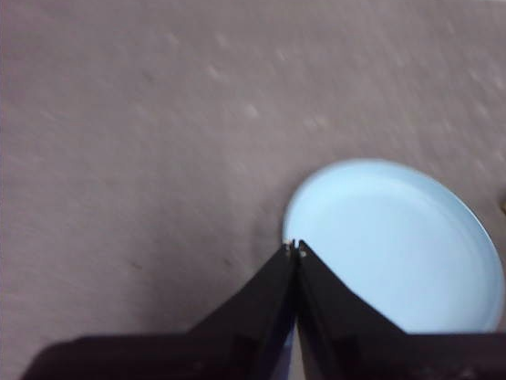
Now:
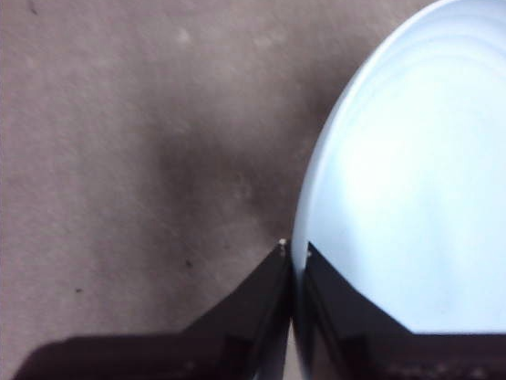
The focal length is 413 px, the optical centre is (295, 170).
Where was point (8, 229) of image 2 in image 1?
[95, 215]
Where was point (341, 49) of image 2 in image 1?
[368, 136]
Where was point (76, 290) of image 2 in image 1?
[138, 270]
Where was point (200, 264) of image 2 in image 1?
[240, 268]
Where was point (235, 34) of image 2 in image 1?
[288, 113]
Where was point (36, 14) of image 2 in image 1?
[146, 78]
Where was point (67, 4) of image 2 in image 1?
[169, 75]
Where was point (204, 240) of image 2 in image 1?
[246, 251]
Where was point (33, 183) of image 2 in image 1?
[121, 186]
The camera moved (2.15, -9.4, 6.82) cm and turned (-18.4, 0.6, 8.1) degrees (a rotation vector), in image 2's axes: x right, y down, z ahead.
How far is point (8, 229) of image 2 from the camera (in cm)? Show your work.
In image 1: (95, 215)
Lens distortion: small
Without the rotation = (95, 215) rotated by (18.4, -0.6, -8.1) degrees = (87, 110)
Parallax in y = 110 - 229 = -119 px
Pixels from centre = 110 - 170 = -60 px
Depth = (focal length × move down - pixels from centre × move ahead) / parallax = (413 × (-9.4) - (-60) × 6.82) / (-119) = (-3882.2 - (-409.2)) / (-119) = -3473 / (-119) = 29.2 cm
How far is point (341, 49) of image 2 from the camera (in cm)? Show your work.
In image 1: (368, 136)
Lens distortion: small
Without the rotation = (368, 136) rotated by (18.4, -0.6, -8.1) degrees = (354, -17)
Parallax in y = -17 - 49 = -66 px
Pixels from centre = -17 - 170 = -187 px
Depth = (focal length × move down - pixels from centre × move ahead) / parallax = (413 × (-9.4) - (-187) × 6.82) / (-66) = (-3882.2 - (-1275.34)) / (-66) = -2606.86 / (-66) = 39.5 cm
